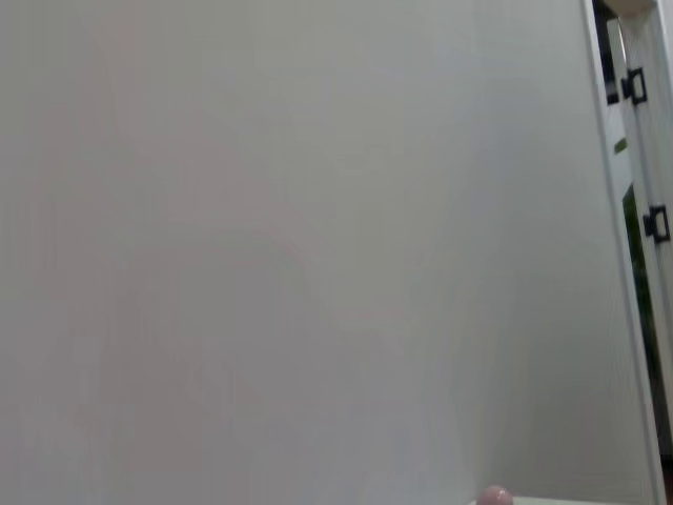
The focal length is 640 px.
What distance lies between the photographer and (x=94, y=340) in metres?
0.434

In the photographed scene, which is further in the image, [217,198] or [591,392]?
[591,392]

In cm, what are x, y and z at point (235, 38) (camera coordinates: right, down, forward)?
(-8.5, -19.4, 57.7)

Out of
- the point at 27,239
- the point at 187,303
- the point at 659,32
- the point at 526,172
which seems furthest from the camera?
the point at 659,32

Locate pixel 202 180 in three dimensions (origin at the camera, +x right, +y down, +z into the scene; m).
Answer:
(-0.105, -0.062, 0.528)

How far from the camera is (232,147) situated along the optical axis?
56.1cm

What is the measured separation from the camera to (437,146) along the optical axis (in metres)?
0.858

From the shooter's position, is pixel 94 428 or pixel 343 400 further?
pixel 343 400

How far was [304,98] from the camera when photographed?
64.9 cm

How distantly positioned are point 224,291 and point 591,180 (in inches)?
41.21

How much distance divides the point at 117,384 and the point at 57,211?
0.405 feet

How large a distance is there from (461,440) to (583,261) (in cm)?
58.3

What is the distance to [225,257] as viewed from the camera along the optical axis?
538 millimetres

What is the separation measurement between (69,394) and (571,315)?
0.963m

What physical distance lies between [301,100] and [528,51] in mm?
668

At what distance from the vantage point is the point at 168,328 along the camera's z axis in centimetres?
48.2

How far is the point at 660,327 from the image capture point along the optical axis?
7.022ft

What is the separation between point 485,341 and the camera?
900mm

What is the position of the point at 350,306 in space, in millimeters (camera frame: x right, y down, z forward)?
(22, 54, 670)

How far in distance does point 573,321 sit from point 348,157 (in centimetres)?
67.0

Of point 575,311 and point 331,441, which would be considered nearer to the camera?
point 331,441

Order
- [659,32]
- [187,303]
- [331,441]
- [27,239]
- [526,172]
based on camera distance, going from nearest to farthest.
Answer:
[27,239] → [187,303] → [331,441] → [526,172] → [659,32]

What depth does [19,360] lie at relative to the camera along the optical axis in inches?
15.52
